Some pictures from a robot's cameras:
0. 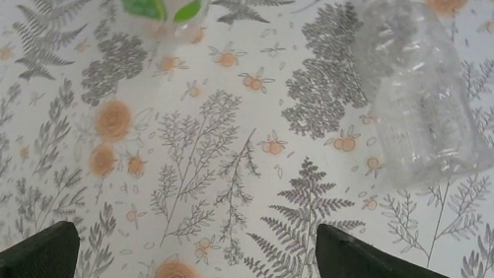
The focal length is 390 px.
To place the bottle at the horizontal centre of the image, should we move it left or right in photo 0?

left

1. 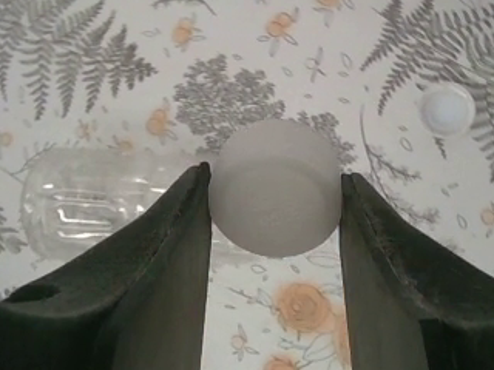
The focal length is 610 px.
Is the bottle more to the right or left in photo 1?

left

